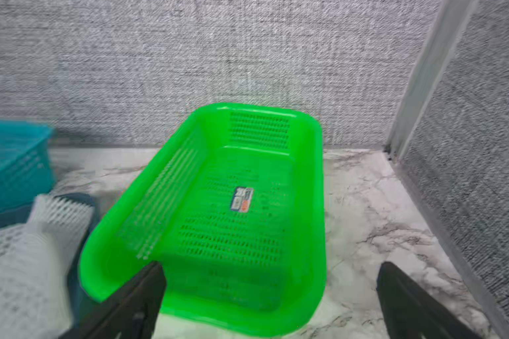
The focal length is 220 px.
the green basket near [309, 215] width:
0.263m
the green basket near [309, 215] distance to camera:
0.299m
